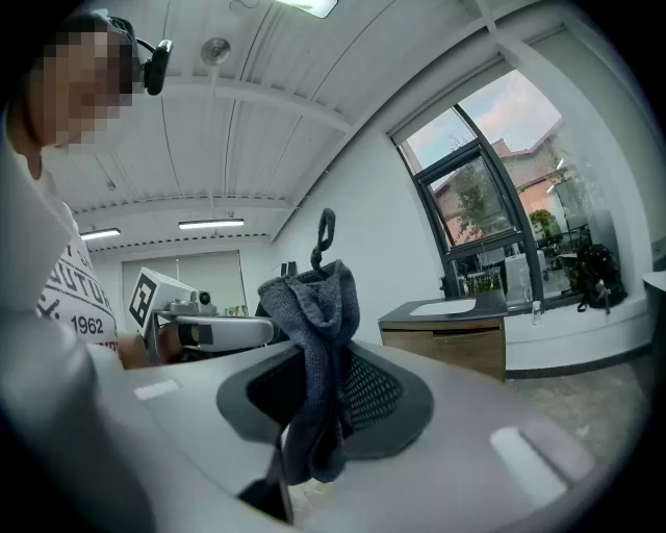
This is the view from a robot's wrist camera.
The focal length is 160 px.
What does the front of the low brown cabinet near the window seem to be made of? It seems to be made of wood.
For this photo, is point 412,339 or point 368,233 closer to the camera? Point 412,339.
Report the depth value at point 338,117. 144 cm.
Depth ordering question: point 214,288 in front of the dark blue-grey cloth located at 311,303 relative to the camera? Nope.
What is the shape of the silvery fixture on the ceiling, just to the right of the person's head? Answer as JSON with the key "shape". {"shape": "round"}
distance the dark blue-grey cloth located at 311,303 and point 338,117 217 cm.
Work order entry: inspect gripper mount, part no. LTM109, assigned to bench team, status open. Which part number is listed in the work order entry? The part number listed is LTM109.
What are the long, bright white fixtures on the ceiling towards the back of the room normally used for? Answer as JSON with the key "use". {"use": "lighting the room"}
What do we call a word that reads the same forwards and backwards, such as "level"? A word like that is called a palindrome.
